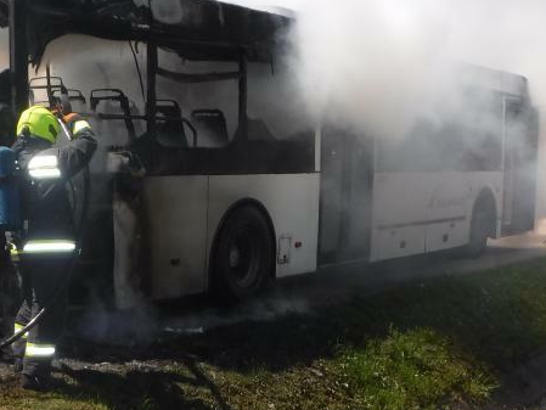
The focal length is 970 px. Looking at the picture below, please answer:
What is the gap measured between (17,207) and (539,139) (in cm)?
1291

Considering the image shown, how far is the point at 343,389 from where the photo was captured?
793 centimetres

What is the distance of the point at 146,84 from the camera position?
788 centimetres

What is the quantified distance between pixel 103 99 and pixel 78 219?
44.8 inches

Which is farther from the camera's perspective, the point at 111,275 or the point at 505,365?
the point at 505,365

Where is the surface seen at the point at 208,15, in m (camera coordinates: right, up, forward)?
(-0.57, 1.65, 8.48)

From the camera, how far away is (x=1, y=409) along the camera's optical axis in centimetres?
558

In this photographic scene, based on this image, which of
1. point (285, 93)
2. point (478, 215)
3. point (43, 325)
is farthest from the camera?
point (478, 215)

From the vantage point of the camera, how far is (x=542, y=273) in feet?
44.6

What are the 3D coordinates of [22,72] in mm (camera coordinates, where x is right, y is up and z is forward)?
(-1714, 911, 6523)

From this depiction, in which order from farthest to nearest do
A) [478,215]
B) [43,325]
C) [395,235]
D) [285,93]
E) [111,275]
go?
[478,215] → [395,235] → [285,93] → [111,275] → [43,325]

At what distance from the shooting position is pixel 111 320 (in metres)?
7.83

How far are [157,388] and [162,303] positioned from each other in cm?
260

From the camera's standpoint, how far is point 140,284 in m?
7.66

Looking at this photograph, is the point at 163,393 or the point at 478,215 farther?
the point at 478,215

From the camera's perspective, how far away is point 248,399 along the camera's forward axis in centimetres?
696

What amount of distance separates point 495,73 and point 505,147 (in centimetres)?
134

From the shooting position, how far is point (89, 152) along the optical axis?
5.92 metres

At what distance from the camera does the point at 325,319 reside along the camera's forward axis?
8.96m

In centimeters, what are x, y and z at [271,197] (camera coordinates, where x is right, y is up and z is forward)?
(-2, 7, 939)

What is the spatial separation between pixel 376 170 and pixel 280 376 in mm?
4645

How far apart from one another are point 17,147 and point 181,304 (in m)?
3.50

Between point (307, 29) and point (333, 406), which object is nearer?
point (333, 406)
